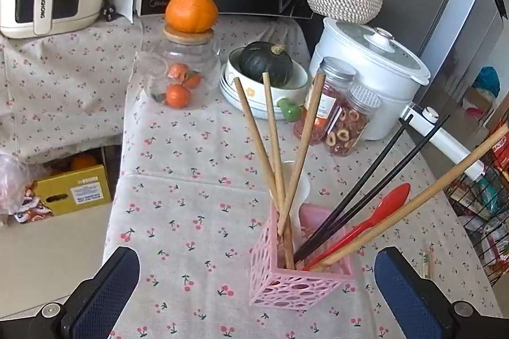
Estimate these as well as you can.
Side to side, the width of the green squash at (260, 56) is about 0.096 m.
